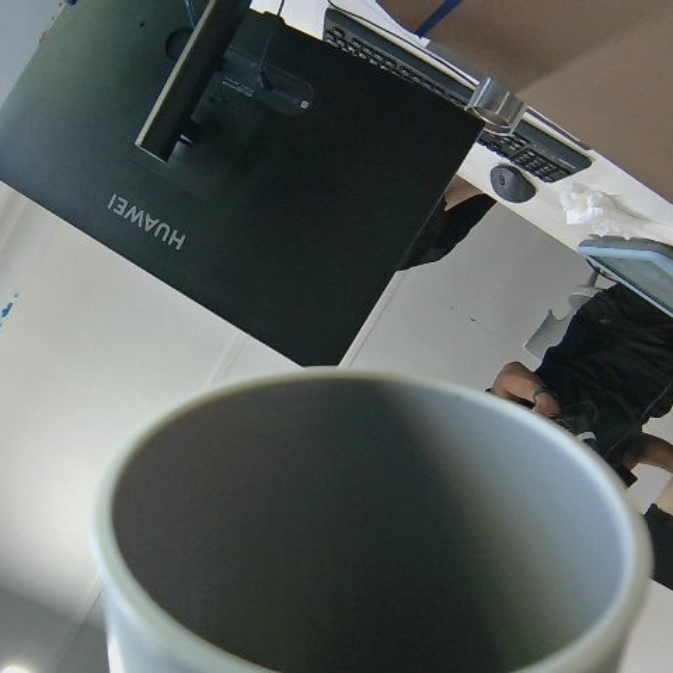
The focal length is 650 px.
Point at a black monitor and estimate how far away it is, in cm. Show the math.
Location: (314, 164)
Edge pixels: (149, 271), (295, 30)
Apparent size = sqrt((295 - 149)^2 + (271 - 30)^2) = 282 px
True size: about 31.1 cm
Depth = focal length * true size / apparent size = 650 * 31.1 / 282 = 71.7 cm
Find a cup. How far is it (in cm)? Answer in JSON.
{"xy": [320, 519], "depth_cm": 15.1}
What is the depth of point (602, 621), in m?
0.093
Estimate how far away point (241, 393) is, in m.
0.134
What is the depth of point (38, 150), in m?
0.779
